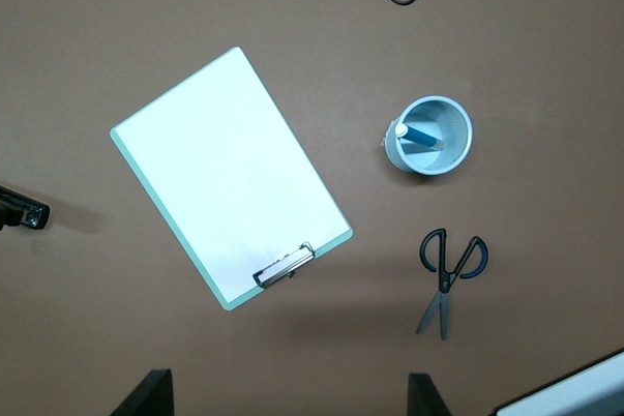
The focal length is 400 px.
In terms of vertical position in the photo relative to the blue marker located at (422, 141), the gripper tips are further down.
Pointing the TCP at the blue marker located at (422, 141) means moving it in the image up.
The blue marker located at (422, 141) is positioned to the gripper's right.
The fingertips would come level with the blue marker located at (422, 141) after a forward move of 35.3 centimeters.
